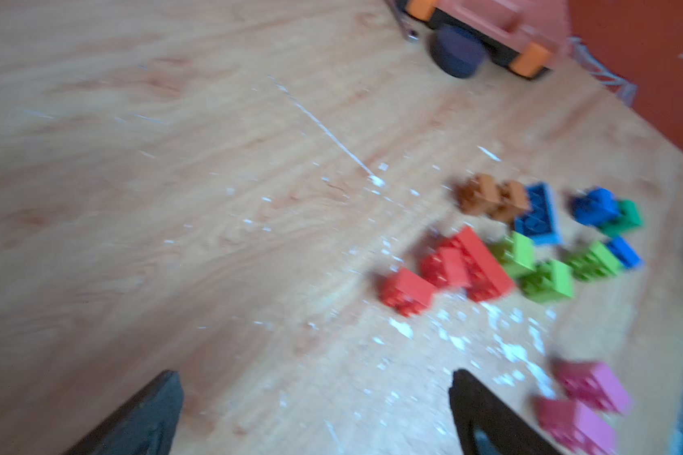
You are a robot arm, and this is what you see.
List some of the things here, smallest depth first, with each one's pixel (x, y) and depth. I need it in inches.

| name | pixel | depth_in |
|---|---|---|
| red toy brick | [405, 291] | 8.5 |
| pink toy brick | [594, 384] | 8.8 |
| red toy brick | [445, 268] | 9.1 |
| red toy brick | [489, 280] | 9.3 |
| green toy brick | [515, 252] | 10.0 |
| green toy brick | [552, 280] | 10.0 |
| brown toy brick | [480, 194] | 11.0 |
| green toy brick | [597, 262] | 11.0 |
| brown toy brick | [515, 201] | 11.1 |
| blue toy brick | [540, 225] | 11.3 |
| blue toy brick | [618, 246] | 11.4 |
| blue toy brick | [600, 207] | 12.4 |
| green toy brick | [629, 219] | 12.4 |
| dark blue round object | [455, 50] | 15.4 |

